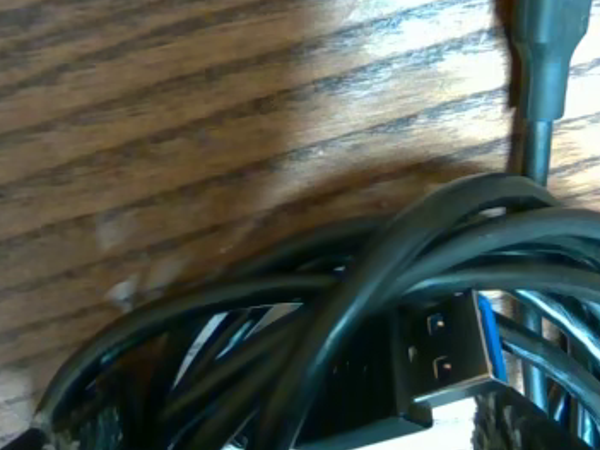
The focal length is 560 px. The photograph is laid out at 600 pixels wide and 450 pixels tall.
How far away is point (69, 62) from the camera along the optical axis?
7.5 centimetres

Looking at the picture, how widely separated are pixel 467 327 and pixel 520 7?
0.154 feet

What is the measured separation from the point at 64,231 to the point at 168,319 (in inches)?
0.82

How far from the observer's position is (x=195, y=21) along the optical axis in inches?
2.95

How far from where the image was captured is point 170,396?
9.4 centimetres

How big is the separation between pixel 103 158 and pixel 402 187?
4.6cm

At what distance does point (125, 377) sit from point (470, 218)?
0.197 ft

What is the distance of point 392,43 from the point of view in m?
0.080

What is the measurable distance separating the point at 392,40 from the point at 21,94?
5.2 centimetres

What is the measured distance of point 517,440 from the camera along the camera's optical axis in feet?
0.254

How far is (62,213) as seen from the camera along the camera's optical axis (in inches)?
3.30

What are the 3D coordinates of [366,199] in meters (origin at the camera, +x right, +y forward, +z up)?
(0.011, 0.090, 0.004)

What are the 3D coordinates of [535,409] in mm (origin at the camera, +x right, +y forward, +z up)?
(34, 80, -27)

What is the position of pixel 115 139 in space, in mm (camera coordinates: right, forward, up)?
(-26, 80, 12)

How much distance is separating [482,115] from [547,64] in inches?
0.47

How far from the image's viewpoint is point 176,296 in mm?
89

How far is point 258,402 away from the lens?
0.280 ft

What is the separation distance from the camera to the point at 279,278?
87 millimetres
